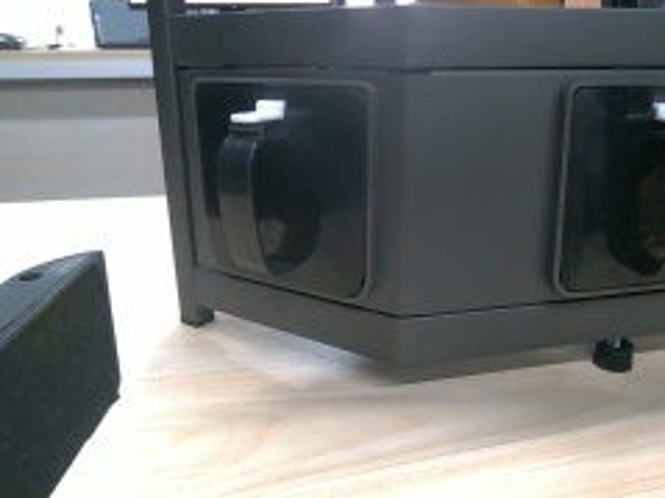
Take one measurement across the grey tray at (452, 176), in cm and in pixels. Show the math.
Real size ≈ 11.4 cm
Opposite edges: (467, 357), (511, 9)
Size in the image = √((511 - 467)² + (357 - 9)²) = 351 px
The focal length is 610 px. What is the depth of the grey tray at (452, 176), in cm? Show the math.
Distance = focal length · real size / size in the image = 610 · 11.4 / 351 = 19.8 cm
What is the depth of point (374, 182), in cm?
18.8
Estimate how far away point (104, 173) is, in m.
1.545
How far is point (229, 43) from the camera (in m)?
0.208
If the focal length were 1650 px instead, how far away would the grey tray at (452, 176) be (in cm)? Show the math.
Distance = focal length · real size / size in the image = 1650 · 11.4 / 351 = 53.6 cm
